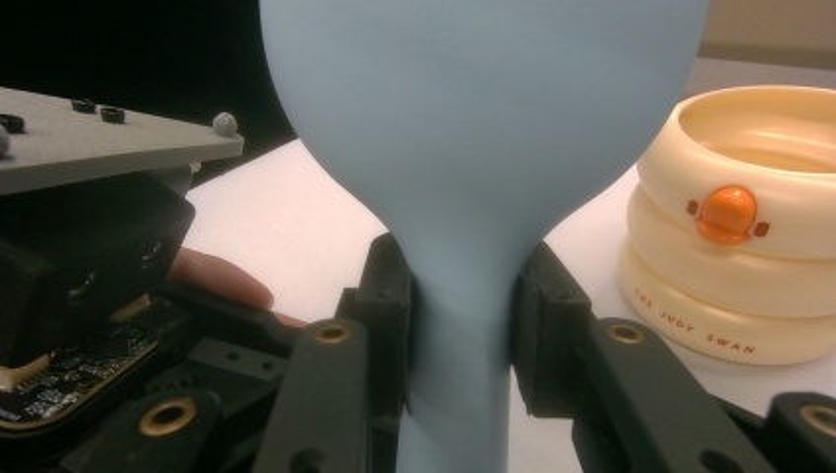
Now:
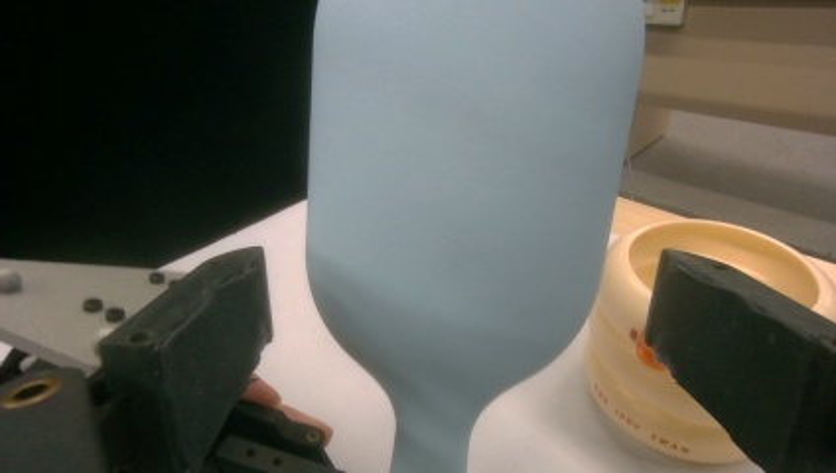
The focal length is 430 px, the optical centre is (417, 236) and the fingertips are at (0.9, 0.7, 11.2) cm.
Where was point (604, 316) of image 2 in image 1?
[647, 196]
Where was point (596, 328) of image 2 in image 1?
[636, 215]
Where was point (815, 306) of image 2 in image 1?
out of view
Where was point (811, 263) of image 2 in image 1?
out of view
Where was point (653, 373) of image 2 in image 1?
[715, 257]
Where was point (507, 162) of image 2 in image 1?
out of view
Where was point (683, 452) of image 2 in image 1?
[746, 352]
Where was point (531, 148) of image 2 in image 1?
out of view
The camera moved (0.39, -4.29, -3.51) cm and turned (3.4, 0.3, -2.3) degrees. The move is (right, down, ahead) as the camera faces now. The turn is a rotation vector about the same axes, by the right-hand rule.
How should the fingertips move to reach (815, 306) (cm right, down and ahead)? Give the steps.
Match in image 1: out of view, so can't triangulate
Estimated depth ≈ 18.1 cm
Right of the camera ≈ 16.9 cm
Down from the camera ≈ 3.0 cm
From the fingertips = (right, down, depth) - fingertips = (16.9, 3.0, 18.1) - (0.9, 0.7, 11.2) = (16.0, 2.3, 6.9) cm
Between the fingers? no
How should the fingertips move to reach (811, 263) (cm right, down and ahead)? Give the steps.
Match in image 1: out of view, so can't triangulate
Estimated depth ≈ 20.1 cm
Right of the camera ≈ 18.6 cm
Down from the camera ≈ 1.3 cm
From the fingertips = (right, down, depth) - fingertips = (18.6, 1.3, 20.1) - (0.9, 0.7, 11.2) = (17.7, 0.6, 8.9) cm
Between the fingers? no
